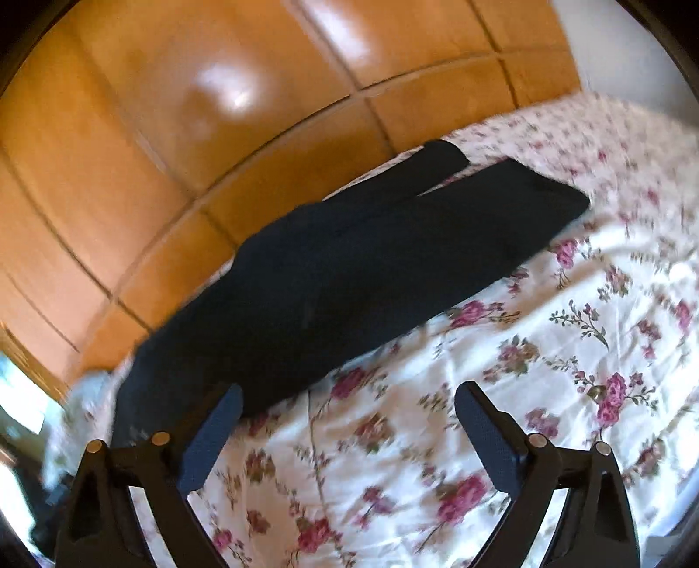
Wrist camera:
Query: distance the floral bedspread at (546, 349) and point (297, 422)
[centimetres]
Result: 18.6 centimetres.
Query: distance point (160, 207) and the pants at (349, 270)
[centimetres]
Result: 47.3 centimetres.
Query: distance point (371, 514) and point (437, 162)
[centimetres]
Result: 39.2 centimetres.
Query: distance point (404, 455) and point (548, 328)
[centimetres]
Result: 12.1 centimetres.
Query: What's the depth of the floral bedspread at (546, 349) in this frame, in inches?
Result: 5.1 inches.
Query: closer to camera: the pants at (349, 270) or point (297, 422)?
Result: Point (297, 422).
